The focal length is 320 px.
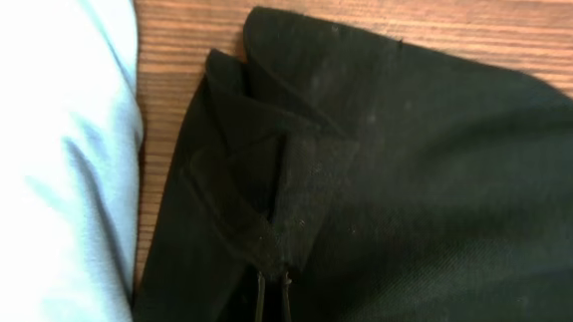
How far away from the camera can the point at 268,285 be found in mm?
79

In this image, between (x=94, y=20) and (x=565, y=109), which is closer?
(x=94, y=20)

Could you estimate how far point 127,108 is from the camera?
13.3cm

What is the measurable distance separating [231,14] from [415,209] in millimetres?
120

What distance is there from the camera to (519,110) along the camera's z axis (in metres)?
0.149

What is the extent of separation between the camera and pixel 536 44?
0.494 ft

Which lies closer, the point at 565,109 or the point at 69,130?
the point at 69,130

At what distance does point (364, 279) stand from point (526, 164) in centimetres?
8.9

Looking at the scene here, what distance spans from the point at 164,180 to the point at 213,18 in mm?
76

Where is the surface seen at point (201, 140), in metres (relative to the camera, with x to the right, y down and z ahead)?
(-0.038, -0.009, 0.145)

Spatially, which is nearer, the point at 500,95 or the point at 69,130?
the point at 69,130

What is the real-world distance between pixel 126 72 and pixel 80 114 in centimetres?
2.5

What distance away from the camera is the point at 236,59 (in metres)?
0.143

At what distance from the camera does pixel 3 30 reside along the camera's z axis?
0.407 ft

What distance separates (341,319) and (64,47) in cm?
16.5

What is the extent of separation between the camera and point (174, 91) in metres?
0.144

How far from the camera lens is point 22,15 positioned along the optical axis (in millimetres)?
124

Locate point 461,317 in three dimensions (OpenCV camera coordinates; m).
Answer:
(0.081, 0.072, 0.150)

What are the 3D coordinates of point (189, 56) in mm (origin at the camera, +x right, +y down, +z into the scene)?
(-43, -47, 144)

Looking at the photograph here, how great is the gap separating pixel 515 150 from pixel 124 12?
179 mm

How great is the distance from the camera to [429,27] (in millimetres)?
148
